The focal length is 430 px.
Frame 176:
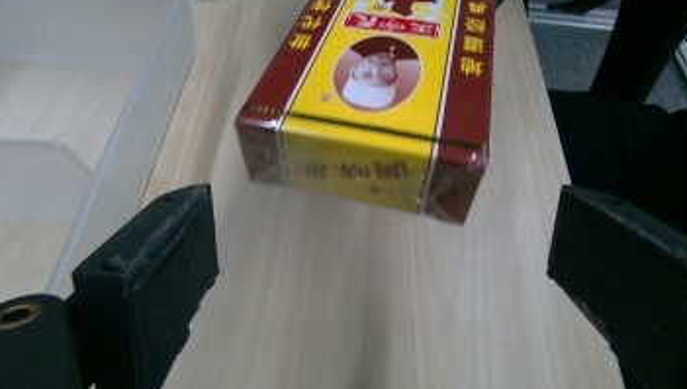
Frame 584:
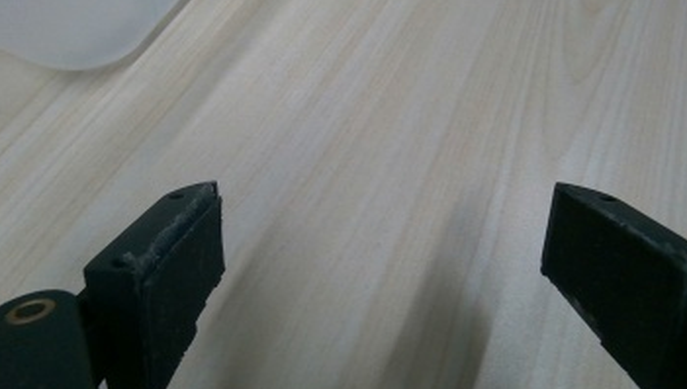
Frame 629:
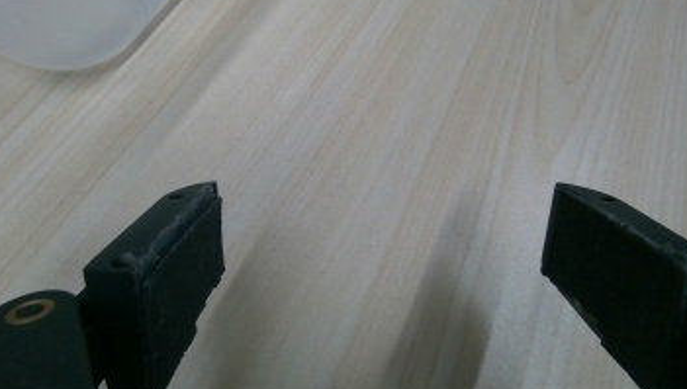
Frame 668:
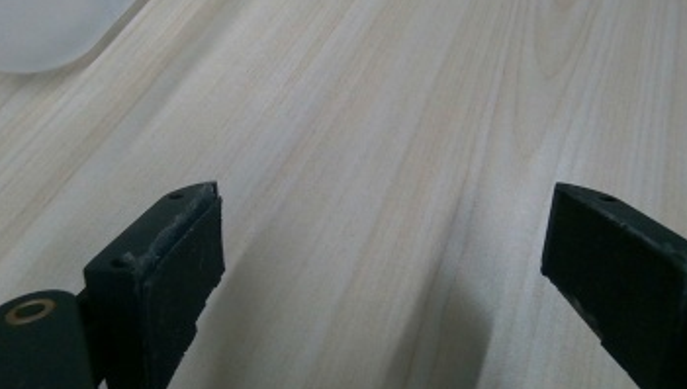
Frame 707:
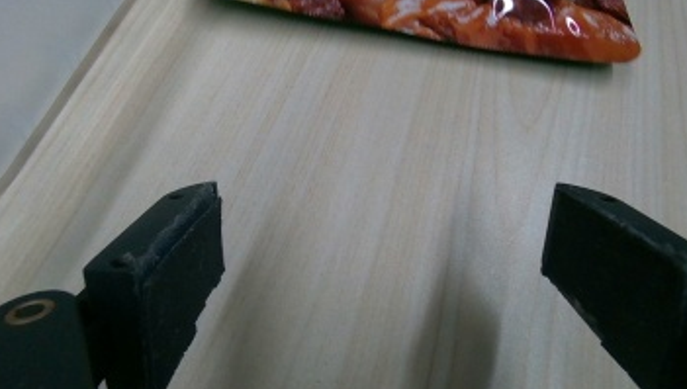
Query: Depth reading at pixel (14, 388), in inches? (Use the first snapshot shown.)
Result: 1.9 inches.
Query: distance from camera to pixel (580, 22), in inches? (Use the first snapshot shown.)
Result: 53.3 inches.
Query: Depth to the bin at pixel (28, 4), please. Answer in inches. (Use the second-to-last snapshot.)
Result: 5.5 inches.
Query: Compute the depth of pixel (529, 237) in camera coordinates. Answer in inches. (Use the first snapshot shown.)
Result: 8.1 inches.
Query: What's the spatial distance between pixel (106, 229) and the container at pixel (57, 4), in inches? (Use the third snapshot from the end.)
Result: 3.5 inches.
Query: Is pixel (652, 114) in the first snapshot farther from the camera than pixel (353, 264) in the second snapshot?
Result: Yes.
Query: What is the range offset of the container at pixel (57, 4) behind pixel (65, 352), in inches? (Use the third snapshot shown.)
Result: 3.7 inches.
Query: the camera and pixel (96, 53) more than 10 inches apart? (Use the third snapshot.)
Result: No.
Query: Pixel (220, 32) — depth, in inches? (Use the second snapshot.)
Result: 5.9 inches.
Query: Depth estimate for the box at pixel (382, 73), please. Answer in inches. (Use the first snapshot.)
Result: 4.7 inches.
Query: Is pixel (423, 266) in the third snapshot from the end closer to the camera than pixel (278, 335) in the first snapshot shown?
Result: Yes.
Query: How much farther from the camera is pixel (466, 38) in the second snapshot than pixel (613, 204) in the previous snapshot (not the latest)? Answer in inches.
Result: 3.2 inches.
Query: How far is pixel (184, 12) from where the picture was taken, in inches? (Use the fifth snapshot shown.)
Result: 6.0 inches.
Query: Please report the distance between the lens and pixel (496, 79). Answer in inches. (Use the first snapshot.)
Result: 10.3 inches.
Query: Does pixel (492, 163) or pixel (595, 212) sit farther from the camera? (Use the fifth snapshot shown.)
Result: Pixel (492, 163).
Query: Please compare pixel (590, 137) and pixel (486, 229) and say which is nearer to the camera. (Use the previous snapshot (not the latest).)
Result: Pixel (486, 229).
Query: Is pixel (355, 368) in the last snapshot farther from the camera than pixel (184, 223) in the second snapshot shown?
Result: Yes.
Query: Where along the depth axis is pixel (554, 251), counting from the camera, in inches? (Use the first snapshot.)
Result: 3.7 inches.
